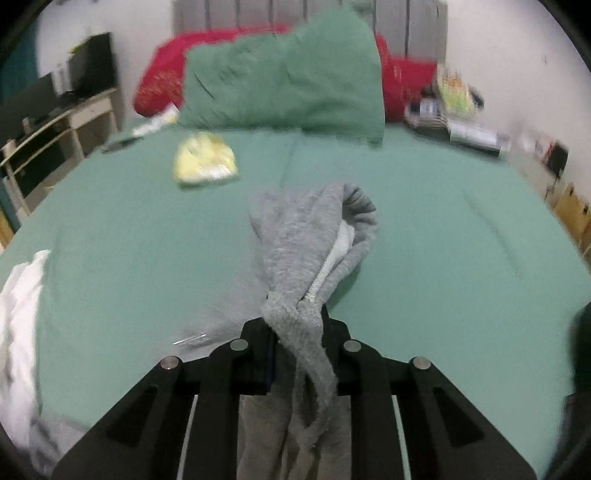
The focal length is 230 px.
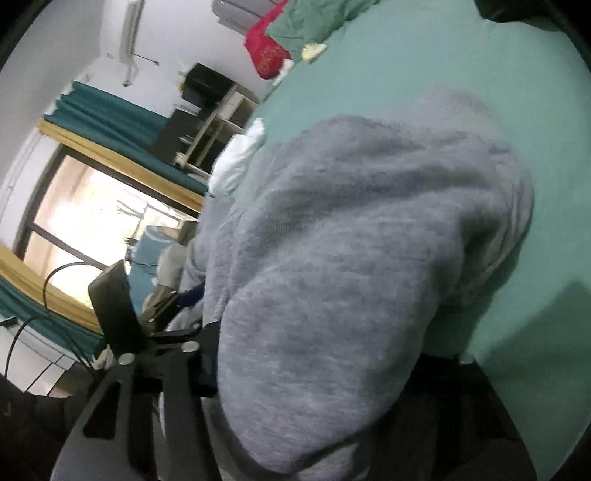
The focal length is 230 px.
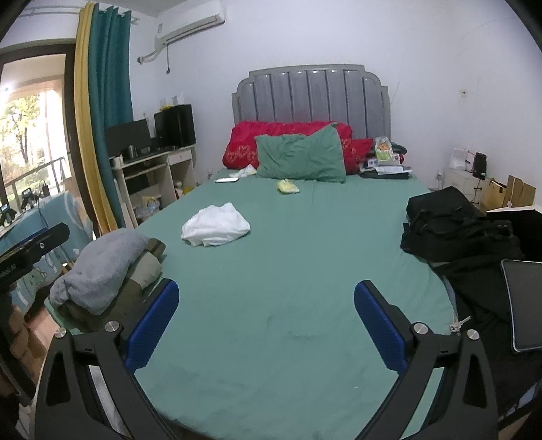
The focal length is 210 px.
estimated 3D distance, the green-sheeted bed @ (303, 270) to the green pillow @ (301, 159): 892 millimetres.
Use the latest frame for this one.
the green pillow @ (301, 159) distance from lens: 1263 millimetres.
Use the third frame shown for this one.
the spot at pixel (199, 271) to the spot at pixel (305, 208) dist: 518 millimetres.
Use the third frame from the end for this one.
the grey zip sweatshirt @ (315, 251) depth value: 133 millimetres.
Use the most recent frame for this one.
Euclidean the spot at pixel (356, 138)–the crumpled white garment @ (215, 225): 1556 millimetres.
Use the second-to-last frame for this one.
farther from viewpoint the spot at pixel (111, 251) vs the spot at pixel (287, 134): The spot at pixel (111, 251).
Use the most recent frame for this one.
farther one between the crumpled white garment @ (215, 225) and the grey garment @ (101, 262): The crumpled white garment.
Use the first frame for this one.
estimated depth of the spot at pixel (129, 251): 224 millimetres.
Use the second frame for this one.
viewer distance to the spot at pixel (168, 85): 1667 millimetres.
